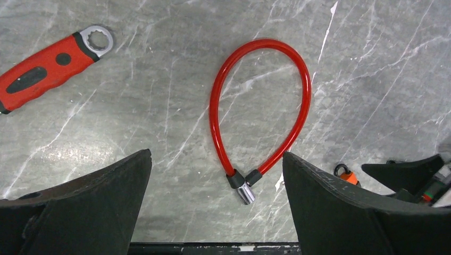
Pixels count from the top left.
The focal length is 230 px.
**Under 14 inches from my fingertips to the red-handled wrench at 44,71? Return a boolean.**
True

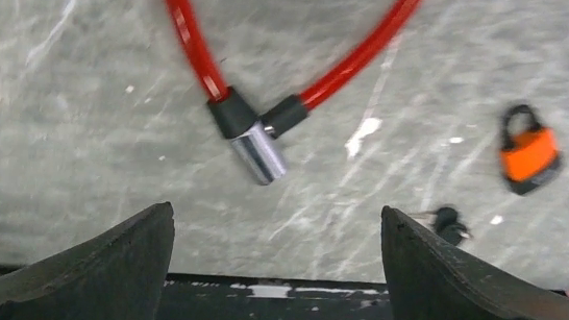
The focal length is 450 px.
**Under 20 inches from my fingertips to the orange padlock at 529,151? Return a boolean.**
True

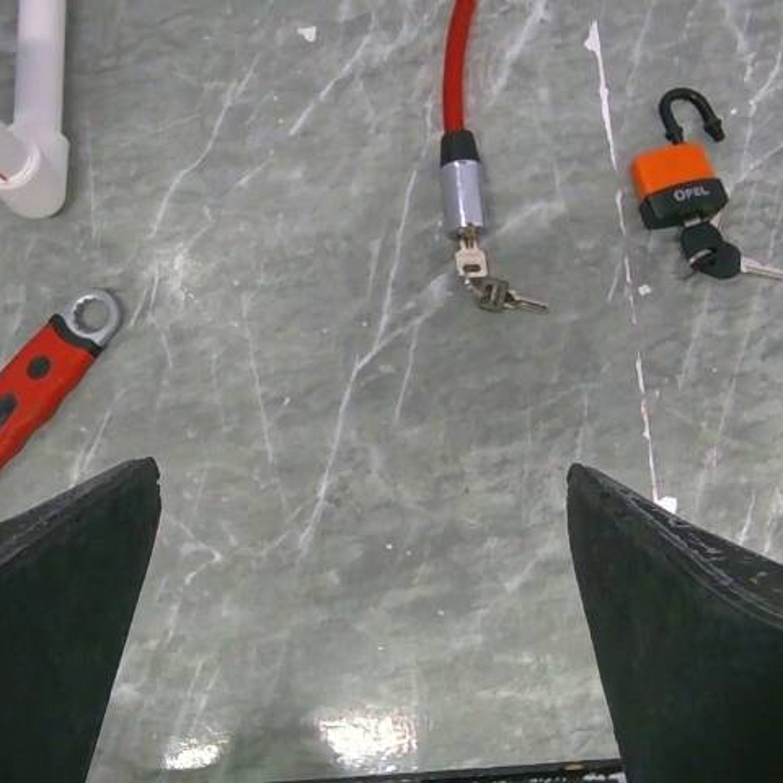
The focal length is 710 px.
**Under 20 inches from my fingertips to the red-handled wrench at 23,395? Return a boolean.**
True

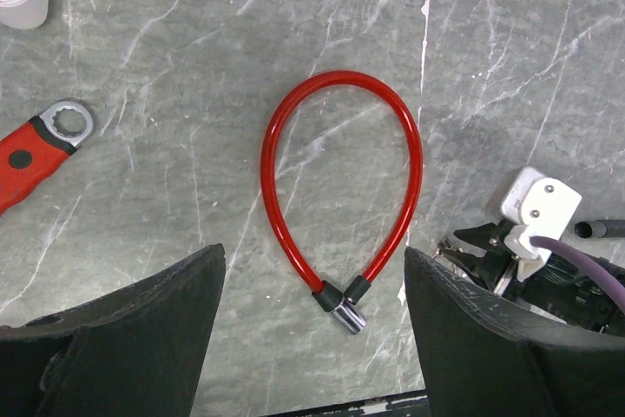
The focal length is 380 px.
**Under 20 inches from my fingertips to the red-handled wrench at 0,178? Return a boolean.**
True

